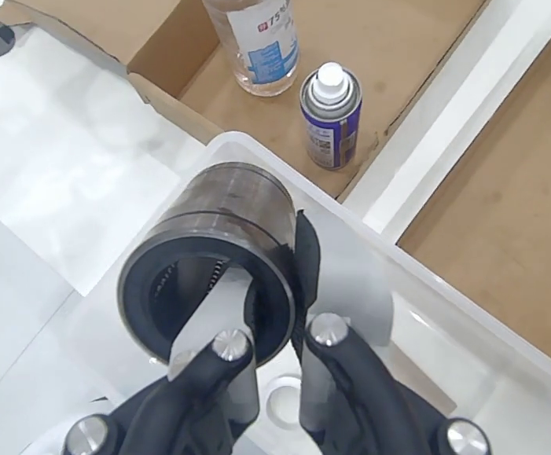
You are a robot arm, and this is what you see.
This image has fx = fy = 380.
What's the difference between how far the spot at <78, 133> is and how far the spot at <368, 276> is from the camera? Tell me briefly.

Roughly 0.317 m farther from the camera.

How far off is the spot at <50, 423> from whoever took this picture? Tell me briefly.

About 1.048 m.

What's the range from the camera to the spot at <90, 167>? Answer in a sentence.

The depth is 0.390 m.

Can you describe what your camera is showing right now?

My gripper's fingers are at the rim of a hollow metal cylinder in a white plastic tray, with a spray can and a clear bottle in a cardboard box behind it.

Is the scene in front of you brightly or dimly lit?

The scene is brightly lit.

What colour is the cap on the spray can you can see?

The cap on the spray can is white.

